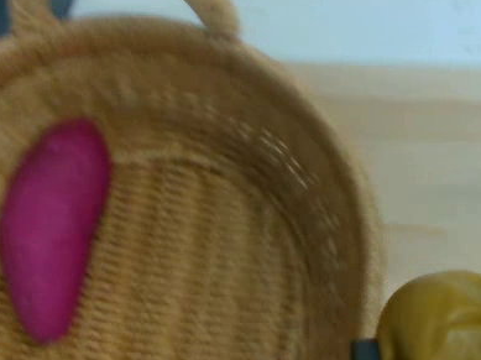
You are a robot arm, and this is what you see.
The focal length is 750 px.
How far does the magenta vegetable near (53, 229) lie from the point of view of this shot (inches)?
Close to 14.2 in.
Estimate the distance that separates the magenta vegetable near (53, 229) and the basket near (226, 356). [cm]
That's roughly 10.3 cm.
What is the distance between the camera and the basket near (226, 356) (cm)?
I'd say 37.6 cm.
